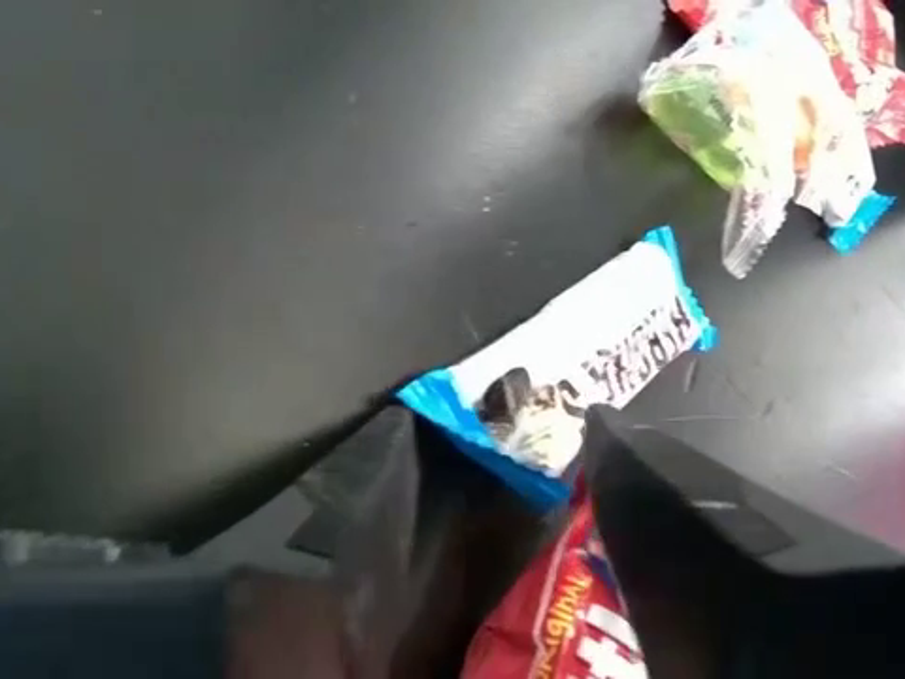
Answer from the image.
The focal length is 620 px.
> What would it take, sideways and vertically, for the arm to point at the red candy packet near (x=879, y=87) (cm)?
Slide 14.5 cm to the right and 6.3 cm up.
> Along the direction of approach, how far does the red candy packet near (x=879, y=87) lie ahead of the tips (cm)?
The red candy packet near (x=879, y=87): 13.4 cm.
